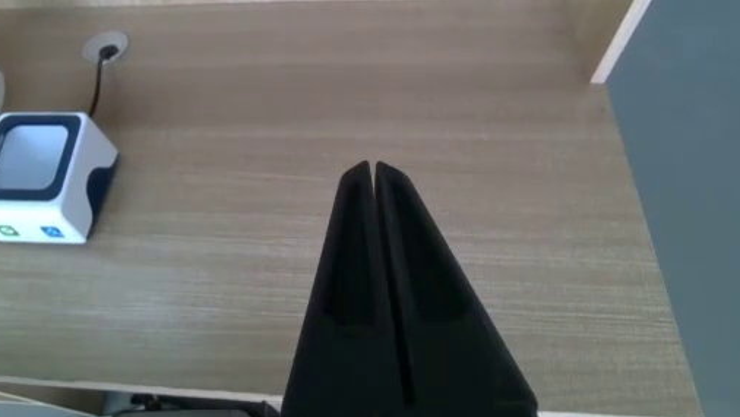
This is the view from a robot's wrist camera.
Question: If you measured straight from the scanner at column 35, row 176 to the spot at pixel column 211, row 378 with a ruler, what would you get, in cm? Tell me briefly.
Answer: Just about 23.9cm.

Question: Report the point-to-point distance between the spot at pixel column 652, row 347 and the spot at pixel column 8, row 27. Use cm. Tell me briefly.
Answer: They're about 81.7cm apart.

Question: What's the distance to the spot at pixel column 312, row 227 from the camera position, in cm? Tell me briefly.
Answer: 44.4cm.

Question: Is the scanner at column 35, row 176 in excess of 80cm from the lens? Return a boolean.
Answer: False

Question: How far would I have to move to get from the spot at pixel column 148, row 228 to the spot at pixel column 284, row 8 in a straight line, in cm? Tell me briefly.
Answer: About 33.6cm, straight-line.

